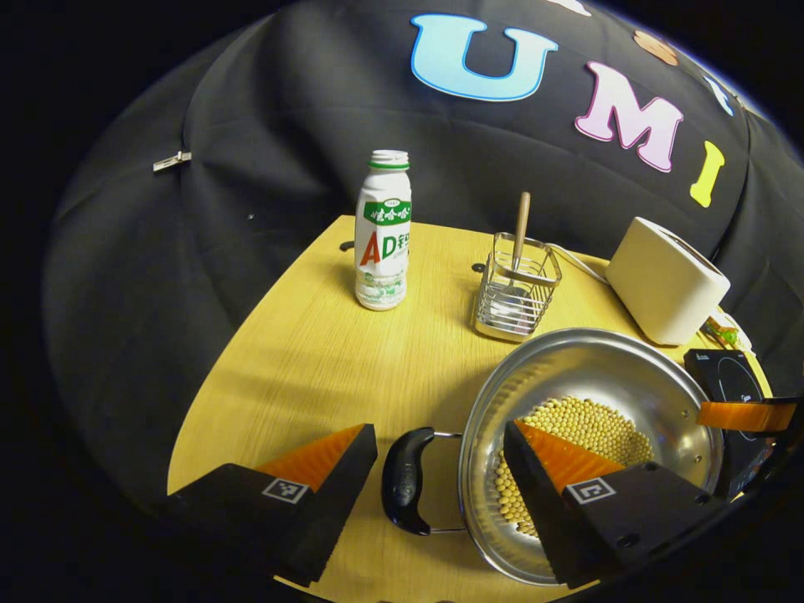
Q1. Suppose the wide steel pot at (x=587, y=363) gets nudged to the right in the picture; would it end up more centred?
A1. no

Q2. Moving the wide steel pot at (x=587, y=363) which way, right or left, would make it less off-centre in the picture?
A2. left

